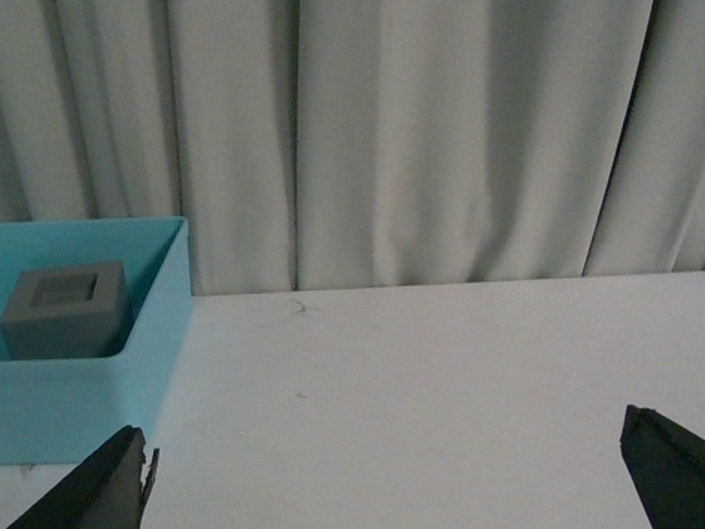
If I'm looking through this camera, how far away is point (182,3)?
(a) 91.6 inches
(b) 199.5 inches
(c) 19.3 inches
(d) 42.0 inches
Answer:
c
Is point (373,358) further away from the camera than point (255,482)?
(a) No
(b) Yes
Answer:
b
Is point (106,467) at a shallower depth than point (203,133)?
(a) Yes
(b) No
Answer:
a
